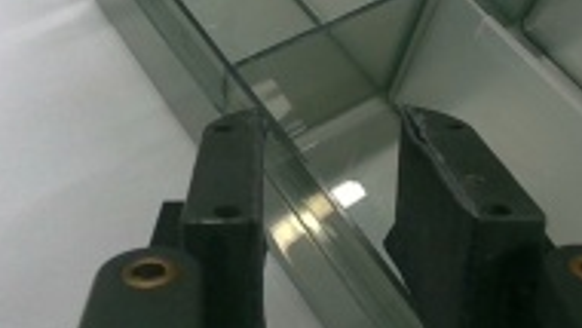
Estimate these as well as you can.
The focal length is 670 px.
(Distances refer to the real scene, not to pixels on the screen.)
What distance separates the point at (x=93, y=216) from the point at (x=292, y=188)?
62mm
Distance from camera to the point at (x=286, y=243): does it exceed 100mm? Reply YES or NO.
YES
Give an estimate of the distance between the point at (x=286, y=243) and the point at (x=240, y=219).
51mm
What distance separates the point at (x=292, y=188) from the camera?
91mm
How far away from the viewer does the point at (x=454, y=154) sit?
82mm
How far is the point at (x=160, y=271) from me, looking through this camera?
66mm
the point at (x=522, y=176) vs the point at (x=240, y=219), which is further away
The point at (x=522, y=176)
What's the range from the camera to the point at (x=93, y=216)?
137mm
